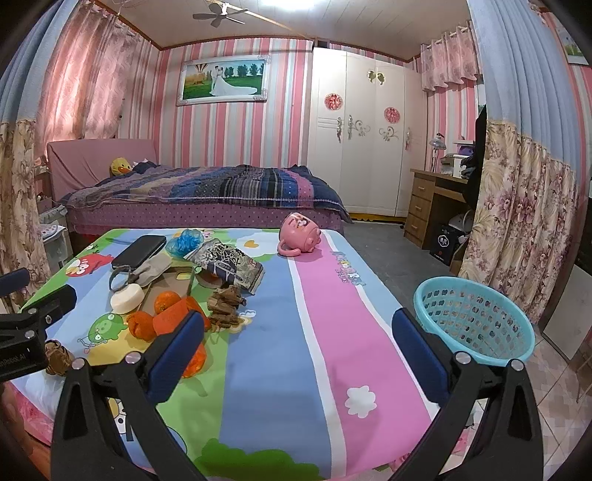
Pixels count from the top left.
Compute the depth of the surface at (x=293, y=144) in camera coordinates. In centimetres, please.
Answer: ~295.6 centimetres
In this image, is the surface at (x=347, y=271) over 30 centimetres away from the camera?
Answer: yep
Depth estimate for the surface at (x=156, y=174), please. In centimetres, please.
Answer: ~208.4 centimetres
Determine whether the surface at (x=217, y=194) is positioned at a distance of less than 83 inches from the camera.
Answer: yep
